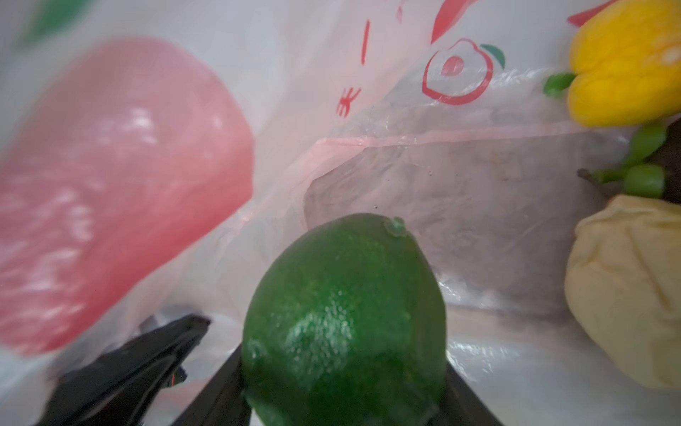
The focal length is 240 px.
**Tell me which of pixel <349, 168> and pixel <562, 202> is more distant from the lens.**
Pixel <349, 168>.

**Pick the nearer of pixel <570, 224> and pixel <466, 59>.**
Pixel <570, 224>.

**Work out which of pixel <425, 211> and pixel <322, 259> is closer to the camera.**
Pixel <322, 259>.

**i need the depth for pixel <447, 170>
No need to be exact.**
About 20 centimeters.

